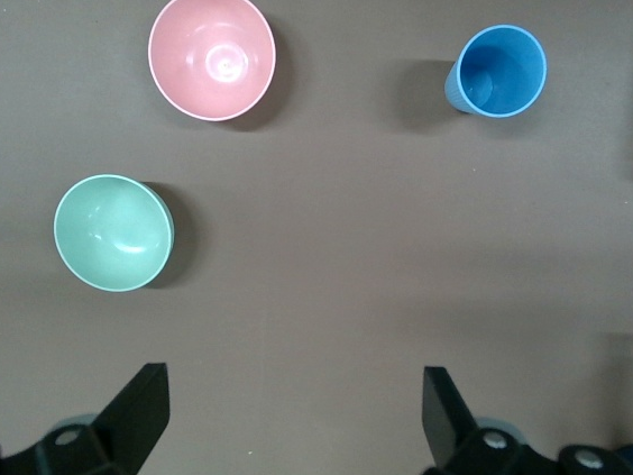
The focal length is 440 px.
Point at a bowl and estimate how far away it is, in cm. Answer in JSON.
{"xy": [211, 44], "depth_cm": 49.3}
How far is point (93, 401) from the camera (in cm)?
58.4
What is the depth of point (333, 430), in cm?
58.1
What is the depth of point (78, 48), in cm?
51.1
